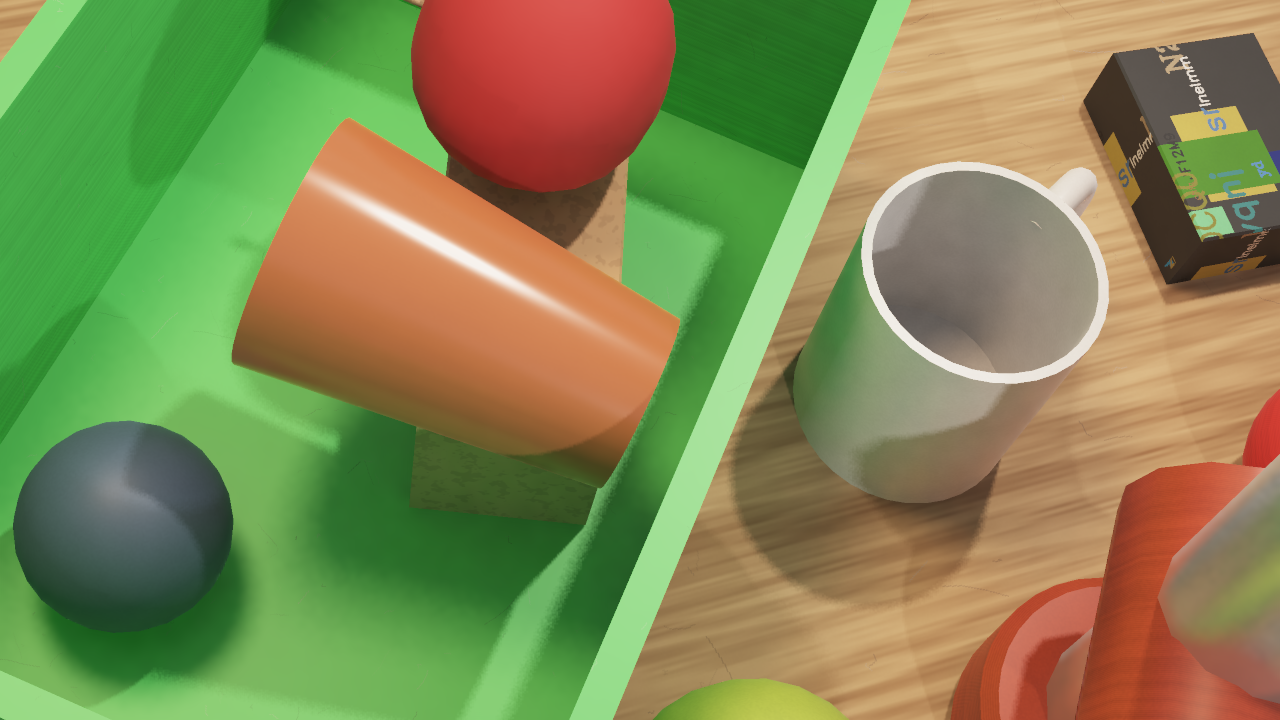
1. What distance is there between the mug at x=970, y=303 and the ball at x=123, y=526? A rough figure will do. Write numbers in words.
Twenty-seven centimetres
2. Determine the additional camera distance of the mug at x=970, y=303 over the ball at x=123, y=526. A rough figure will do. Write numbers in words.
Twelve centimetres
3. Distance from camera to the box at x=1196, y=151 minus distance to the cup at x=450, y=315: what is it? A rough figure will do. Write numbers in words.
Seventeen centimetres
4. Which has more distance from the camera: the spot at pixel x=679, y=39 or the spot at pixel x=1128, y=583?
The spot at pixel x=679, y=39
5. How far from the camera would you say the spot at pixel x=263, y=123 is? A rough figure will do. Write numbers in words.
Fifty-seven centimetres
